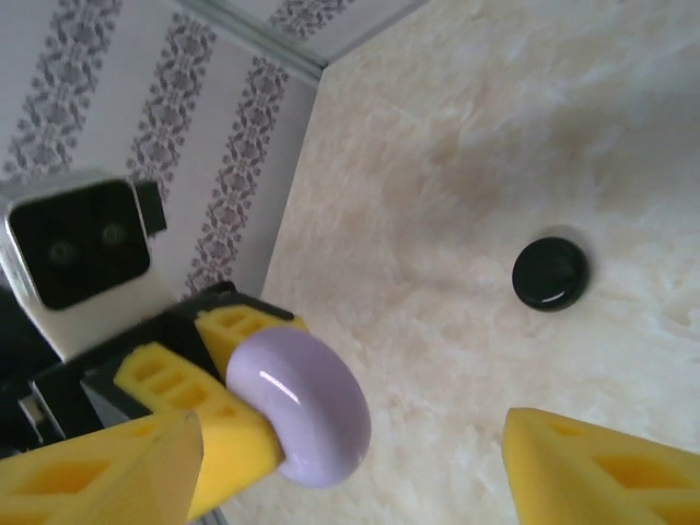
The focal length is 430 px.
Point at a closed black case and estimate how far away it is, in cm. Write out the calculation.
Position in the image: (549, 272)
Edge pixels: (512, 273), (588, 273)
Apparent size = 588 - 512 = 76 px
Real size ~ 4.6 cm
Depth = focal length * real size / apparent size = 430 * 4.6 / 76 = 26.0 cm
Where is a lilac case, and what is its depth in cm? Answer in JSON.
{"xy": [301, 408], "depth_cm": 10.9}
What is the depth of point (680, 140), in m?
0.24
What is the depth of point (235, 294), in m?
0.18
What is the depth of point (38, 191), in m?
0.14
